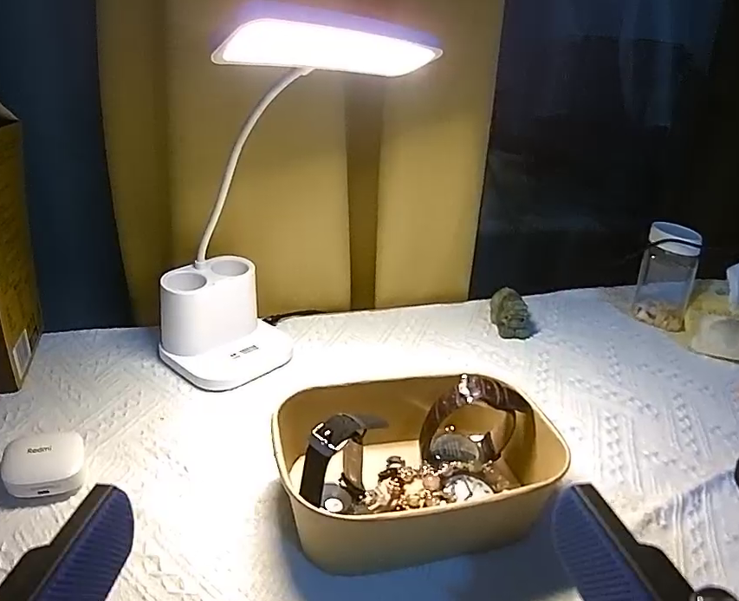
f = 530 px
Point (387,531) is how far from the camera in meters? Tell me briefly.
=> Depth: 0.239 m.
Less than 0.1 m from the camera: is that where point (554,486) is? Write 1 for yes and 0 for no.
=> 0
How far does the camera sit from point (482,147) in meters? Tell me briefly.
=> Approximately 0.491 m.
